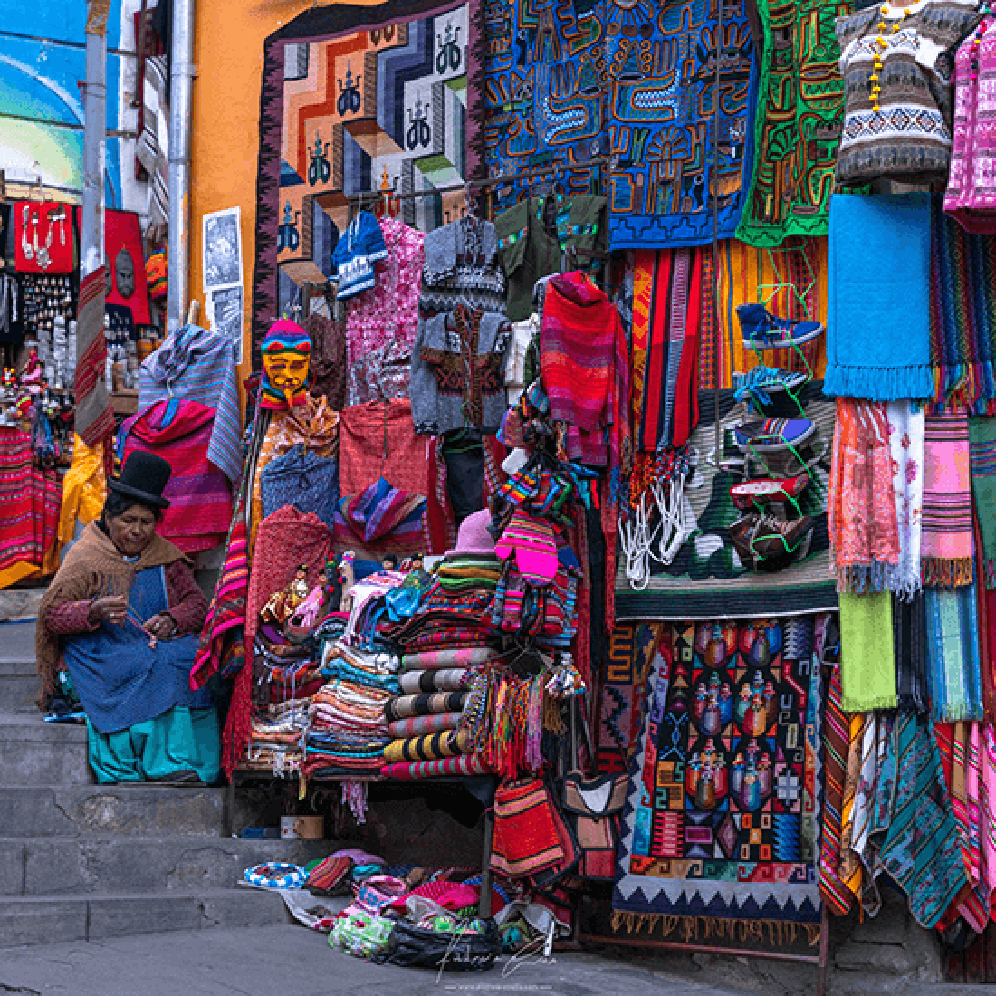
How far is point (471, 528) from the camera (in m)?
6.902
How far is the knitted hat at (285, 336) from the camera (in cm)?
787.1
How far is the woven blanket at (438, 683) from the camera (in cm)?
674.6
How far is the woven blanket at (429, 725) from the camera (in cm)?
667.6
